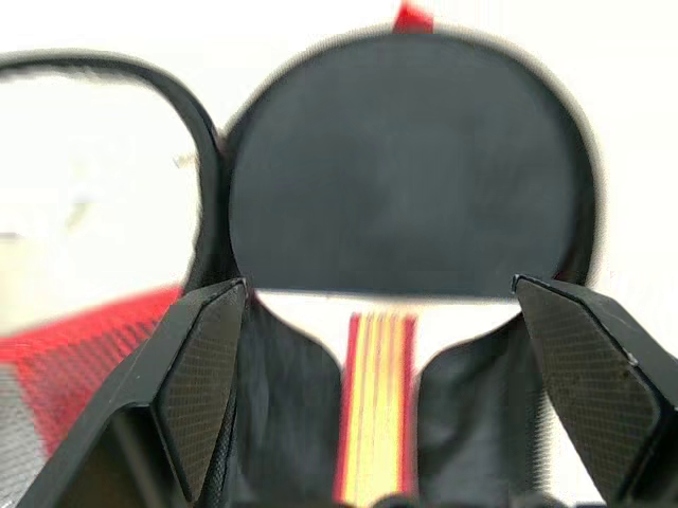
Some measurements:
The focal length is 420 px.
| lens-to-pixel [172, 483] distance (millimetres) | 67 |
| pixel [630, 339] camera depth (millimetres) | 71 |
| distance between pixel [640, 457] and pixel [569, 332] (millimetres) | 25 |
| pixel [640, 457] distance to camera (millimetres) | 64 |
| closer: pixel [570, 290] or pixel [179, 384] | pixel [179, 384] |
| estimated depth of pixel [569, 332] (millimetres) | 83 |
| real distance pixel [570, 290] to pixel [630, 339] (millimetres) | 17 |
| estimated depth of pixel [209, 310] (millimetres) | 80 |
